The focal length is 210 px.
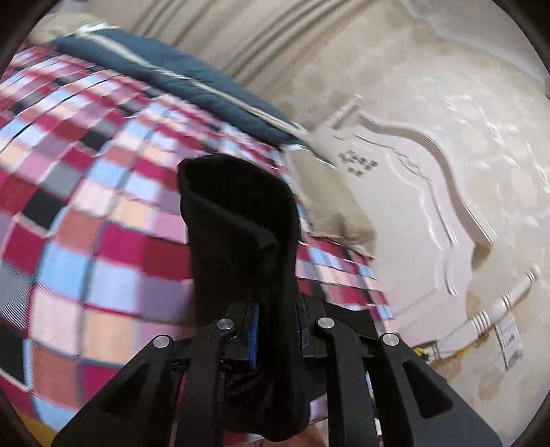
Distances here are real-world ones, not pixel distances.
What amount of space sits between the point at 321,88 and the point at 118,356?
71.02 inches

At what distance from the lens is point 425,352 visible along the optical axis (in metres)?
0.530

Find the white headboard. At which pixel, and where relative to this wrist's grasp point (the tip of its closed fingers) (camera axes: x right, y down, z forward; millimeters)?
[429, 206], offset (650, -133, 579)

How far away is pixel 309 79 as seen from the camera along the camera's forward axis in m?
1.316

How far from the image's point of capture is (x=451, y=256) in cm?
58.6

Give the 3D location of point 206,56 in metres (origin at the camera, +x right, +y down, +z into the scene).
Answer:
(-0.479, -1.206, 1.034)

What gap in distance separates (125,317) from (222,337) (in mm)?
192

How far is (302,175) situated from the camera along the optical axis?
786mm

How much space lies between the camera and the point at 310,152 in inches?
36.93

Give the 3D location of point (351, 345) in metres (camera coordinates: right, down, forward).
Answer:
(0.027, 0.040, 0.062)

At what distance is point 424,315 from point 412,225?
0.375 meters

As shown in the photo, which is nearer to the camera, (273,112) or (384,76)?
(273,112)

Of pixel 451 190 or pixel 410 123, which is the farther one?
pixel 410 123

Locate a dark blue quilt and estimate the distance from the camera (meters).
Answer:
[191, 89], 0.614 meters

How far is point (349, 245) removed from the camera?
0.760 meters

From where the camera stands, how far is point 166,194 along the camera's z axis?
338 mm

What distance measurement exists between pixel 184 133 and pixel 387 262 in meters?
0.878

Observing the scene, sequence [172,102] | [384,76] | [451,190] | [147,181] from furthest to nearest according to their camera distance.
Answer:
[384,76] → [451,190] → [172,102] → [147,181]

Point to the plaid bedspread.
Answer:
(86, 206)

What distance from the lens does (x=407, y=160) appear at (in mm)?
851

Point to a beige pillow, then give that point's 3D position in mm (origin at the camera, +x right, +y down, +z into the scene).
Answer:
[337,203], at (213, -92, 698)
